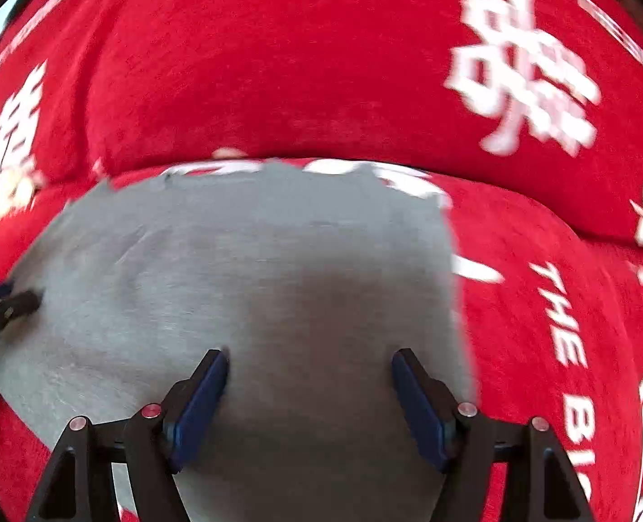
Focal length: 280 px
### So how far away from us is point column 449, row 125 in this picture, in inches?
8.8

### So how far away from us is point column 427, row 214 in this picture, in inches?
7.6

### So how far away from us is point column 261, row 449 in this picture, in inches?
3.5

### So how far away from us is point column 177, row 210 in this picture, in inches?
8.9

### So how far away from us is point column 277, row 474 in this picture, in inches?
3.2

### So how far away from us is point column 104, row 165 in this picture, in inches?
12.7

